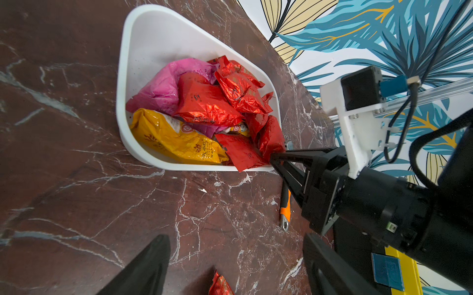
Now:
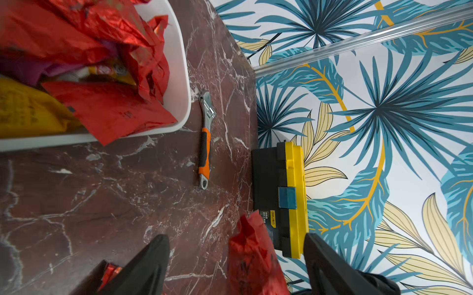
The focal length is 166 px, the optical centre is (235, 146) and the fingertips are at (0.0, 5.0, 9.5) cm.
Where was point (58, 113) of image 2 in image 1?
[218, 153]
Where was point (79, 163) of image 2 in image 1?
[210, 186]
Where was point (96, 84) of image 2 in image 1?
[234, 136]
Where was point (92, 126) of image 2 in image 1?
[234, 160]
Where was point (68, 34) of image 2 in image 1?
[231, 112]
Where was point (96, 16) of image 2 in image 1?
[243, 101]
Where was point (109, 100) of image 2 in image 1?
[241, 145]
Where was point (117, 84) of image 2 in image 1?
[242, 136]
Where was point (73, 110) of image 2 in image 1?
[226, 149]
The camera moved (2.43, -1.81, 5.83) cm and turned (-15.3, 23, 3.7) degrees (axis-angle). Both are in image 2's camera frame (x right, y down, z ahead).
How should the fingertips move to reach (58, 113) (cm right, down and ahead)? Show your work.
In image 1: (218, 153)
Lens distortion: small
Corrected for the turn = (218, 153) rotated by (15.3, -23, -3.7) degrees = (141, 109)
Shift in x = 141 - 58 = 83 px
Pixels from centre = 141 - 235 = -94 px
Depth = (focal length * move right - pixels from centre * move ahead) / shift = (166 * 2.43 - (-94) * 5.83) / 83 = (403.38 - (-548.02)) / 83 = 951.4 / 83 = 11.5 cm
Right of the camera = (x - centre x) * depth / focal length = (58 - 235) * 11.5 / 166 = -12.3 cm
Down from the camera = (y - centre y) * depth / focal length = (113 - 146) * 11.5 / 166 = -2.3 cm
Offset = (right, down, depth) - fingertips = (-12.3, -2.3, 11.5) - (0.0, 5.0, 9.5) = (-12.3, -7.3, 2.0) cm
Between the fingers? no
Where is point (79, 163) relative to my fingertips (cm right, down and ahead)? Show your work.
In image 1: (210, 186)
Lens distortion: small
Corrected for the turn = (210, 186) rotated by (15.3, -23, -3.7) degrees = (137, 147)
Shift in x = 137 - 79 = 58 px
Pixels from centre = 137 - 235 = -98 px
Depth = (focal length * move right - pixels from centre * move ahead) / shift = (166 * 2.43 - (-98) * 5.83) / 58 = (403.38 - (-571.34)) / 58 = 974.72 / 58 = 16.8 cm
Right of the camera: about -16.0 cm
Down from the camera: about 1.5 cm
Offset = (right, down, depth) - fingertips = (-16.0, 1.5, 16.8) - (0.0, 5.0, 9.5) = (-16.0, -3.5, 7.3) cm
Between the fingers? no
